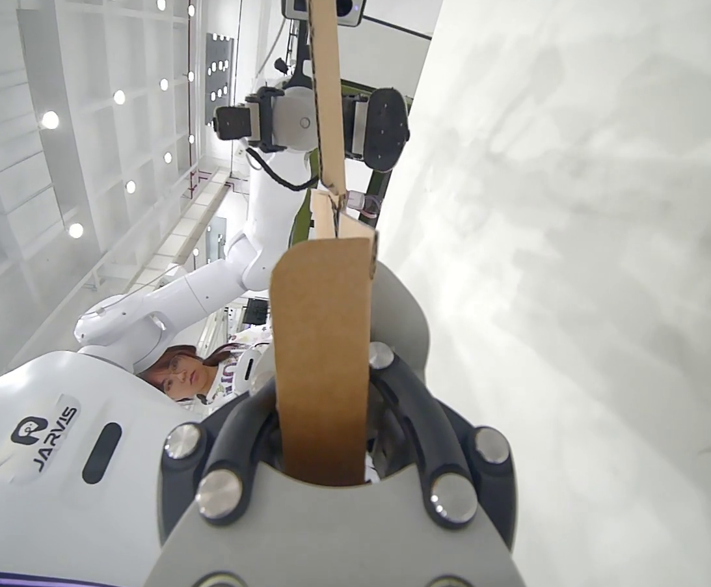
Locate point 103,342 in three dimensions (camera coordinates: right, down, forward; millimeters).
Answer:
(-418, 82, 492)

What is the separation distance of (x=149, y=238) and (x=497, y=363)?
6947 mm

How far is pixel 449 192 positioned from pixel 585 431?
31.9cm

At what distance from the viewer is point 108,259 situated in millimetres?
4987

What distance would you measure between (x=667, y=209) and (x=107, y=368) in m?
0.609

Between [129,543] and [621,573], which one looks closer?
[621,573]

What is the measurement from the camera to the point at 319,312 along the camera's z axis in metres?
0.075

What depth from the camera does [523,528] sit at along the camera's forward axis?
25.2 centimetres

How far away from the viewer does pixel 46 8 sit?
296.2 centimetres

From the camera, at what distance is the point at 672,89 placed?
0.531 ft

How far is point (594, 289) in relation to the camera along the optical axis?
21.2 centimetres

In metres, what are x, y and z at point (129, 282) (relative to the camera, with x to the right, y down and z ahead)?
(-4.080, -0.198, 5.351)

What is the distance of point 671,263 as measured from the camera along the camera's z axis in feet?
0.540

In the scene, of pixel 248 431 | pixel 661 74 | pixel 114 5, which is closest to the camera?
pixel 248 431

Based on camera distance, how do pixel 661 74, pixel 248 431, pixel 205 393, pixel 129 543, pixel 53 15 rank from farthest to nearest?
pixel 53 15 → pixel 205 393 → pixel 129 543 → pixel 661 74 → pixel 248 431

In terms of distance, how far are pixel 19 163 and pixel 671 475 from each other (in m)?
5.698

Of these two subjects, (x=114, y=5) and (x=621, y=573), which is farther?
(x=114, y=5)

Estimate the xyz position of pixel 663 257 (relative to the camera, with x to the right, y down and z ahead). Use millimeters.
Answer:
(181, -21, 169)

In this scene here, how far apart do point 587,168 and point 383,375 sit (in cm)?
24.7

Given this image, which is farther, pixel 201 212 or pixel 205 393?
pixel 201 212

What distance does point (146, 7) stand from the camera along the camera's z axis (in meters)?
4.253

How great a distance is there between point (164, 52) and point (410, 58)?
615.9cm

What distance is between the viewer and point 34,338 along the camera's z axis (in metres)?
3.819
